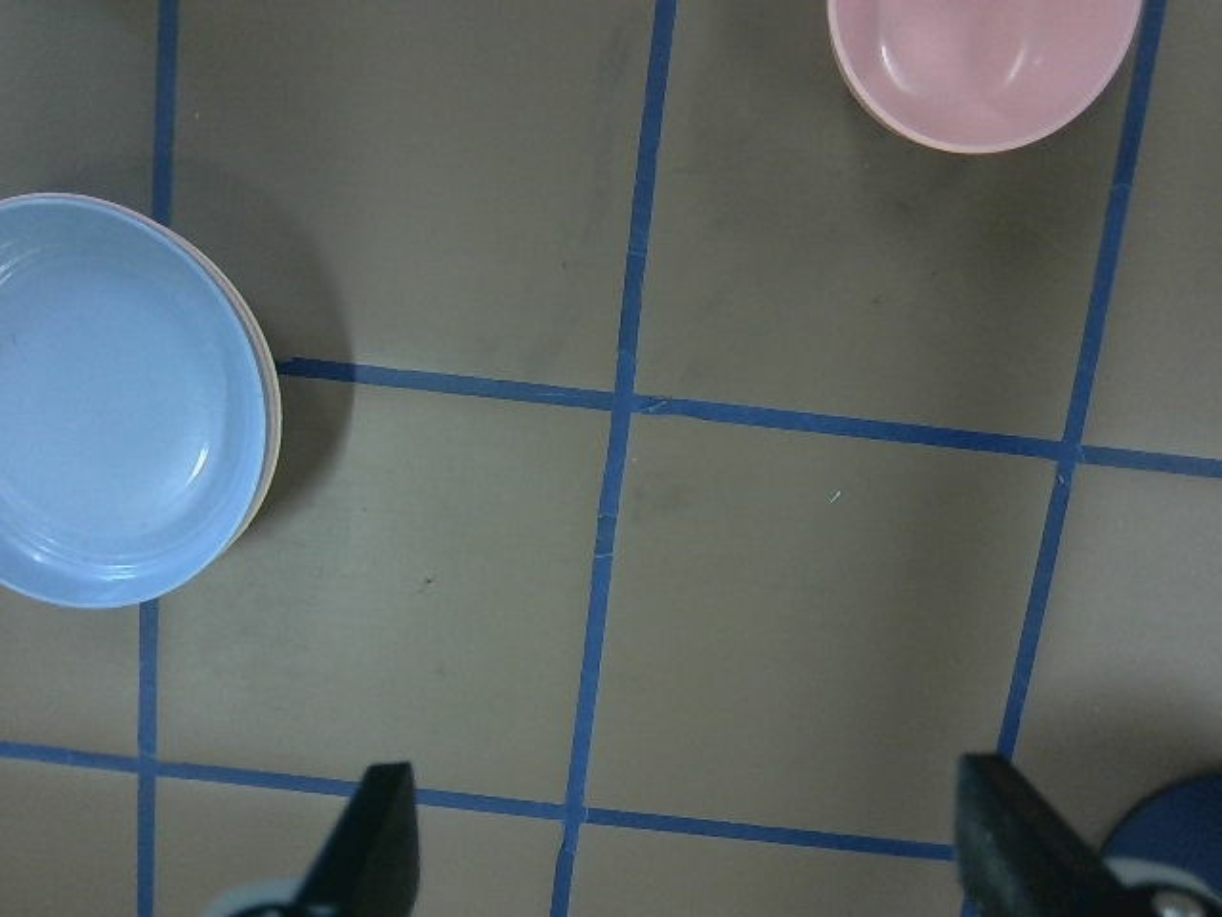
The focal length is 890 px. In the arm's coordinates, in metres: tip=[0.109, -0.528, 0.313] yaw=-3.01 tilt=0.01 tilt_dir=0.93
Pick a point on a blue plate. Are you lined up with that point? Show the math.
Blue plate: pixel (134, 400)
Spot straight below the gripper: (643, 497)
Error right in the image ≈ -0.264 m
Error up in the image ≈ 0.057 m
Image right, in the arm's axes = (cos(yaw), sin(yaw)) = (cos(-3.01), sin(-3.01)) = (-0.991, -0.131)
Image up, in the arm's axes = (-sin(yaw), cos(yaw)) = (0.131, -0.991)
Move = error right · image right + error up · image up = -0.264 · (-0.991, -0.131) + 0.057 · (0.131, -0.991) = (0.269, -0.022) m
Target = tip + move = (0.109, -0.528) + (0.269, -0.022) = (0.378, -0.550) m
Distance to move = √(0.269² + (-0.022)²) = 0.270 m
Lined up (within 0.02 m)? 0.270 ≥ 0.02, so no
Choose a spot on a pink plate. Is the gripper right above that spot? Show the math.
Pink plate: pixel (961, 75)
Spot straight below the gripper: (643, 497)
Error right in the image ≈ 0.155 m
Error up in the image ≈ 0.206 m
Image right, in the arm's axes = (cos(yaw), sin(yaw)) = (cos(-3.01), sin(-3.01)) = (-0.991, -0.131)
Image up, in the arm's axes = (-sin(yaw), cos(yaw)) = (0.131, -0.991)
Move = error right · image right + error up · image up = 0.155 · (-0.991, -0.131) + 0.206 · (0.131, -0.991) = (-0.127, -0.224) m
Target = tip + move = (0.109, -0.528) + (-0.127, -0.224) = (-0.018, -0.752) m
Distance to move = √((-0.127)² + (-0.224)²) = 0.257 m
Lined up (within 0.02 m)? 0.257 ≥ 0.02, so no
